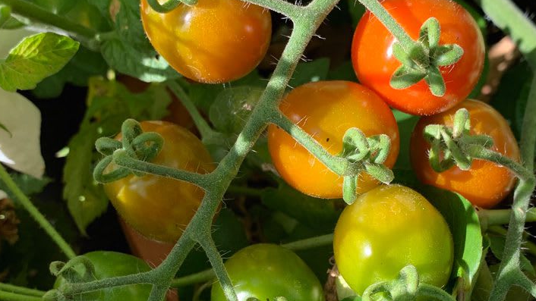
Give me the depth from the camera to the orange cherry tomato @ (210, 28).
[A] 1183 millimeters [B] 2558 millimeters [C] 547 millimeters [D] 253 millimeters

[D] 253 millimeters

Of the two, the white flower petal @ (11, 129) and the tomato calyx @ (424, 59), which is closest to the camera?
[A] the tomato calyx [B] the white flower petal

[A] the tomato calyx

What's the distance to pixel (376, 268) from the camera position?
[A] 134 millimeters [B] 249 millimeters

[B] 249 millimeters

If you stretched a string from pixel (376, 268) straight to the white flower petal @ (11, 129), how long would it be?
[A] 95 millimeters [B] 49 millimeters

[A] 95 millimeters

